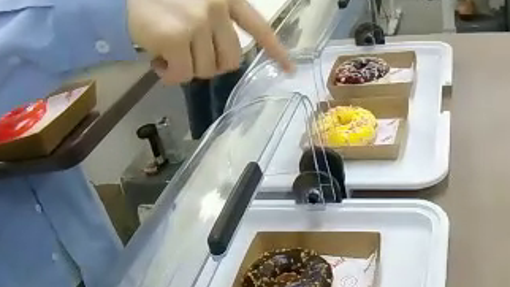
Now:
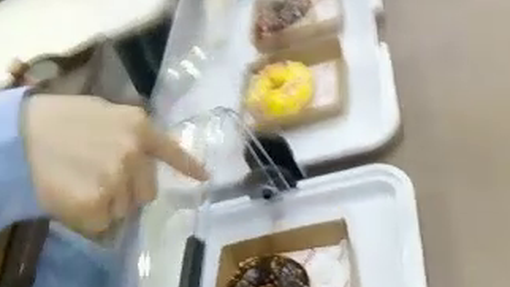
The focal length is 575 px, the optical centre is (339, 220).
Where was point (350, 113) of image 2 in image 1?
[404, 157]
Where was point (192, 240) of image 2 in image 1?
[251, 167]
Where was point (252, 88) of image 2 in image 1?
[320, 120]
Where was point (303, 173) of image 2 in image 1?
[348, 194]
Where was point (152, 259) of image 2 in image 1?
[205, 188]
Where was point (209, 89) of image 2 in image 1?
[291, 86]
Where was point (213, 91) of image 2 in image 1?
[294, 87]
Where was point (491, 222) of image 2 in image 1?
out of view
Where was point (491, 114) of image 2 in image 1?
out of view
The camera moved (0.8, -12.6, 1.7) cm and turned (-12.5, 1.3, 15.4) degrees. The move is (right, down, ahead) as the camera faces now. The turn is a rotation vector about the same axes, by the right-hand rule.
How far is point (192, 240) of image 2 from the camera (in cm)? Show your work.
Match in image 1: (251, 167)
Lens distortion: small
Corrected for the turn = (251, 167) rotated by (12.5, -1.3, -15.4) degrees = (205, 66)
Disparity in y = 66 − 240 = -174 px
Pixels from centre = 66 − 220 = -154 px
Depth = (focal length × move down − pixels from centre × move ahead) ÷ disparity = (575 × (-12.6) − (-154) × 1.7) ÷ (-174) = (-7245 − (-261.8)) ÷ (-174) = -6983.2 ÷ (-174) = 40.1 cm
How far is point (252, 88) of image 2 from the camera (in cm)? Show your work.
Match in image 1: (320, 120)
Lens distortion: small
Corrected for the turn = (320, 120) rotated by (12.5, -1.3, -15.4) degrees = (260, -4)
Disparity in y = -4 − 88 = -92 px
Pixels from centre = -4 − 220 = -224 px
Depth = (focal length × move down − pixels from centre × move ahead) ÷ disparity = (575 × (-12.6) − (-224) × 1.7) ÷ (-92) = (-7245 − (-380.8)) ÷ (-92) = -6864.2 ÷ (-92) = 74.6 cm
